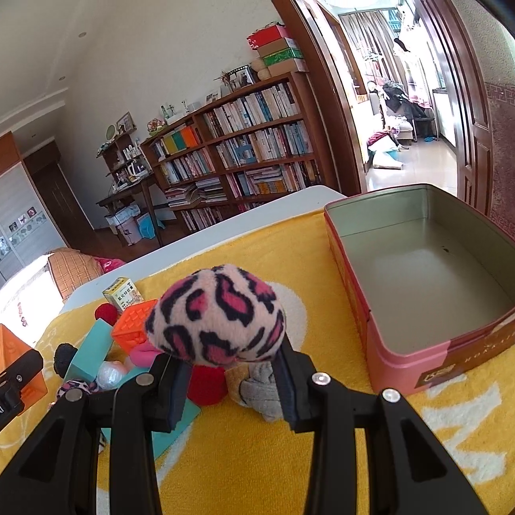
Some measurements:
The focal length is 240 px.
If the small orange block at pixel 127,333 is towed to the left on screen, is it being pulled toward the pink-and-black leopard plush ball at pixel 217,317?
no
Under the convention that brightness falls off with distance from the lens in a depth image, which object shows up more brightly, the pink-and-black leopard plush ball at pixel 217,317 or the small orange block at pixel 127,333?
the pink-and-black leopard plush ball
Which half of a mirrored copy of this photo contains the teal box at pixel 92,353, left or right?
right
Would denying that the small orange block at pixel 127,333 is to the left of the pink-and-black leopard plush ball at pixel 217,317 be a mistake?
yes
